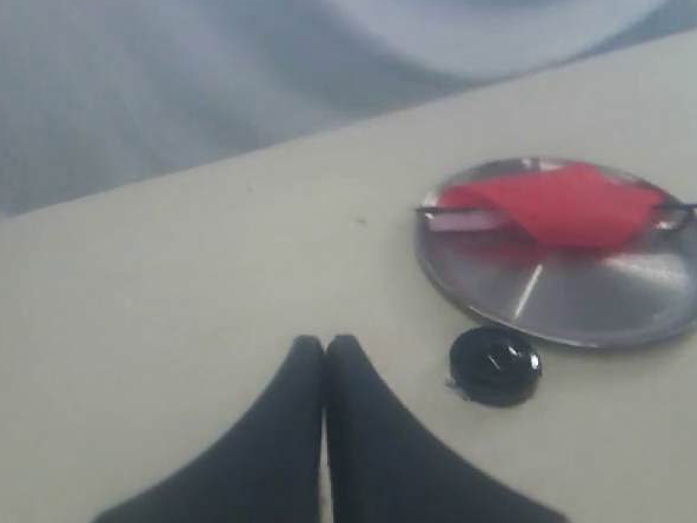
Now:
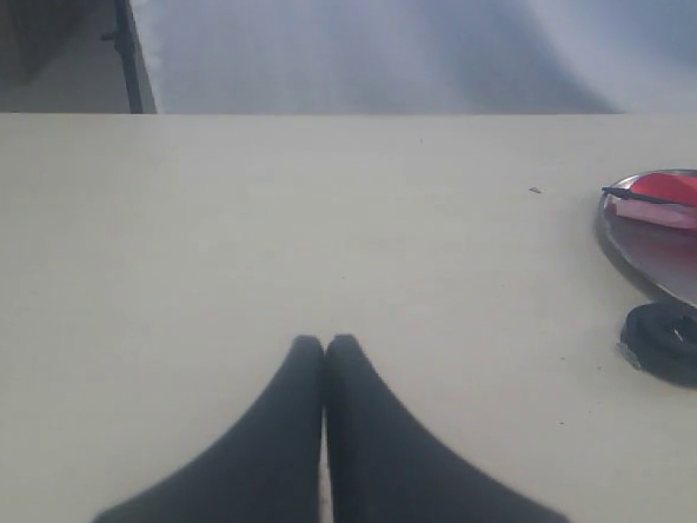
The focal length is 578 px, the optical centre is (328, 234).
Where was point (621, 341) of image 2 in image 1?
[450, 374]
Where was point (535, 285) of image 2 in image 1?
[373, 334]
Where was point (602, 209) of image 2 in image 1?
[418, 231]
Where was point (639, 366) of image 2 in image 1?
[468, 396]
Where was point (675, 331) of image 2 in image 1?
[490, 358]
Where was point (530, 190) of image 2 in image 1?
[355, 220]
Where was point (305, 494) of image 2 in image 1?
on the gripper
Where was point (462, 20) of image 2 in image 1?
[265, 27]
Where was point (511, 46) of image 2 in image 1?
[319, 40]
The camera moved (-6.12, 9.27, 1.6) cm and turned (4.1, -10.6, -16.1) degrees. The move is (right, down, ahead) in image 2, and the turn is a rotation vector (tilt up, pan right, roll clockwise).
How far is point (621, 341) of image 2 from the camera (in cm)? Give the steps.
Same point in image 1: (450, 374)
Lens distortion: small
Corrected for the turn = (450, 374) rotated by (-4.1, 10.6, 16.1) degrees = (516, 473)
Disparity in y = 473 − 341 = 132 px
Pixels from centre = 473 − 234 = 239 px
Depth = (focal length × move down − pixels from centre × move ahead) ÷ disparity = (578 × 9.27 − 239 × 1.6) ÷ 132 = (5358.06 − 382.4) ÷ 132 = 4975.66 ÷ 132 = 37.7 cm
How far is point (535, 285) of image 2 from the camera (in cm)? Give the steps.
Same point in image 1: (373, 334)
Lens distortion: small
Corrected for the turn = (373, 334) rotated by (-4.1, 10.6, 16.1) degrees = (446, 405)
Disparity in y = 405 − 285 = 120 px
Pixels from centre = 405 − 234 = 171 px
Depth = (focal length × move down − pixels from centre × move ahead) ÷ disparity = (578 × 9.27 − 171 × 1.6) ÷ 120 = (5358.06 − 273.6) ÷ 120 = 5084.46 ÷ 120 = 42.4 cm
